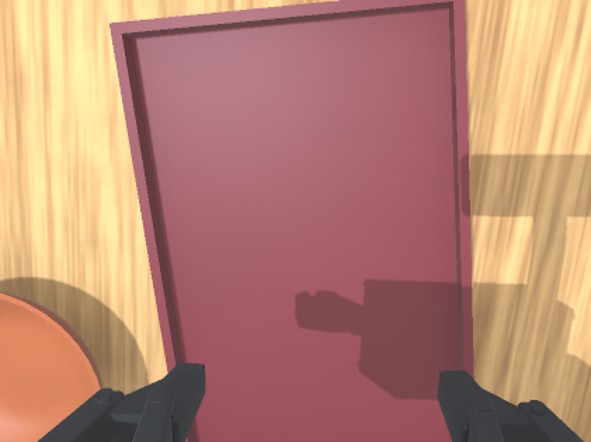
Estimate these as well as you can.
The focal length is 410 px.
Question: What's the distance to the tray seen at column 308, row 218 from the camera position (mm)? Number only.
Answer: 230

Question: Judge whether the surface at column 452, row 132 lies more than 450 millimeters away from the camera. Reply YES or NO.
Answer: NO

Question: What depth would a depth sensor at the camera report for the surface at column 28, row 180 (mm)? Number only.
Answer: 249

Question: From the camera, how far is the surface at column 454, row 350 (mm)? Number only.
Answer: 240

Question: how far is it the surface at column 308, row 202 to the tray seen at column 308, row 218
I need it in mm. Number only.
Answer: 9

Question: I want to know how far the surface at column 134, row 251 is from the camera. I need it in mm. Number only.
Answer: 253

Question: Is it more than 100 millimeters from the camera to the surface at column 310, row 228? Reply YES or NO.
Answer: YES

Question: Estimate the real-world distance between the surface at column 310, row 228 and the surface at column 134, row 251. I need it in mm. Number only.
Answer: 107

